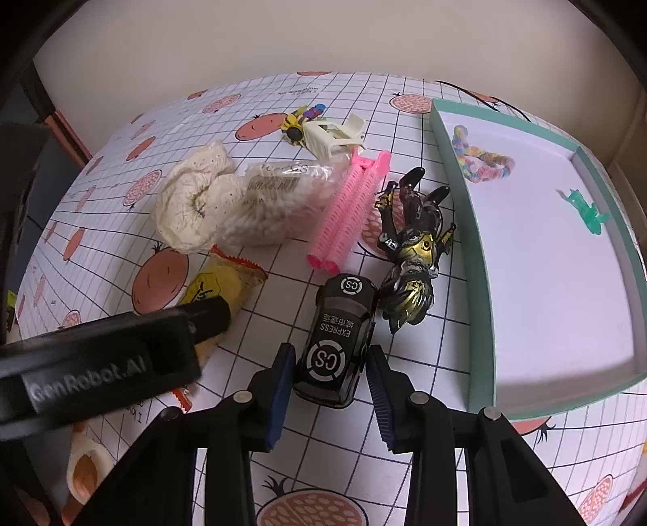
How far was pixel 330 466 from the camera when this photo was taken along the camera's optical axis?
11.0 centimetres

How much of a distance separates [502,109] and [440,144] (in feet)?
0.71

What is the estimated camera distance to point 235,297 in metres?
0.14

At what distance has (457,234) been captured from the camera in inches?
6.22

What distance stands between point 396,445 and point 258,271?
0.12m

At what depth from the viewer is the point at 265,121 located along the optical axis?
25.5 cm

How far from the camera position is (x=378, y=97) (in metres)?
0.26

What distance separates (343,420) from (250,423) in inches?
2.65

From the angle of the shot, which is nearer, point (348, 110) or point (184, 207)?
point (184, 207)

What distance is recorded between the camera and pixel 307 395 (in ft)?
0.34

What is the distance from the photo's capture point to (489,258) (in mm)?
145

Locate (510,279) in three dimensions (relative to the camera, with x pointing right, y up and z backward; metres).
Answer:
(0.125, 0.005, -0.136)

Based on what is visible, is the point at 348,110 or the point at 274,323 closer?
the point at 274,323

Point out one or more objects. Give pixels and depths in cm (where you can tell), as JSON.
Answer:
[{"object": "colourful braided band", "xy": [481, 165]}, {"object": "black toy car", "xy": [337, 342], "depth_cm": 10.5}, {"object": "black-and-gold figurine", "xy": [412, 250], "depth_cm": 12.6}, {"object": "teal-walled tray", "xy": [478, 283], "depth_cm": 12.2}]

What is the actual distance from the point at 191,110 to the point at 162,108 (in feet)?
0.67

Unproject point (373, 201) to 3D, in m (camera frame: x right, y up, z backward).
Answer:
(0.034, 0.063, -0.176)

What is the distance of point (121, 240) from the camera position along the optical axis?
8.12 inches
